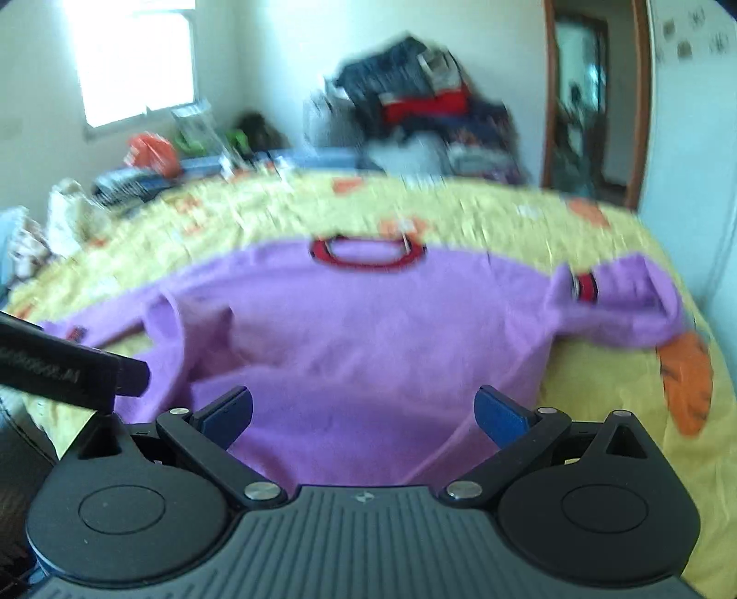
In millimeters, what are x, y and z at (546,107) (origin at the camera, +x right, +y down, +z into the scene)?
(1276, -1437, 1879)

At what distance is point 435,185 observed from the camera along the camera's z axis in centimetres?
79.1

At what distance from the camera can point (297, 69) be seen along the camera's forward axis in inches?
94.70

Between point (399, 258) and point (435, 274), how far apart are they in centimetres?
6.6

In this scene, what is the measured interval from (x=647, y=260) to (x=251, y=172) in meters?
1.117

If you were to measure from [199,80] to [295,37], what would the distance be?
2.958 ft

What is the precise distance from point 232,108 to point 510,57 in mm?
2392

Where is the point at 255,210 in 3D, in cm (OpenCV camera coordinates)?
(-24.2, -22.1, 71.2)

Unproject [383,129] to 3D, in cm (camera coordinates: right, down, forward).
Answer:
(11.4, -115.4, 197.5)

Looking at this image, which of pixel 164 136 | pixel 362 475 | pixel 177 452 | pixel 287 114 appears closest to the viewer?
pixel 177 452

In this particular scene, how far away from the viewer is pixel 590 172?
315.4 cm

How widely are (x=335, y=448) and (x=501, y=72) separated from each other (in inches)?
102.26

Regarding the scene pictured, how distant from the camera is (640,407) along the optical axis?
8.80 inches

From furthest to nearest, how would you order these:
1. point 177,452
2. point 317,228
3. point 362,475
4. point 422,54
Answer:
point 422,54 → point 317,228 → point 362,475 → point 177,452

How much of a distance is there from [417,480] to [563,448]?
0.140 m

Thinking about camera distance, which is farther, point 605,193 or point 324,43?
point 605,193

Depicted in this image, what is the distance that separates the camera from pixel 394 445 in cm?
22.6

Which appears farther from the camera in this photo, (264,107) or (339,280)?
(264,107)

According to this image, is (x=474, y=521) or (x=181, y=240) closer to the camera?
(x=474, y=521)

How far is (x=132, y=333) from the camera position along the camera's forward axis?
15.03 inches

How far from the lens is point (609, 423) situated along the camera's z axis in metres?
0.073

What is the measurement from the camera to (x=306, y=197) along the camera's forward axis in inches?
30.16

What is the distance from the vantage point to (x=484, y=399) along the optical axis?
0.394 feet
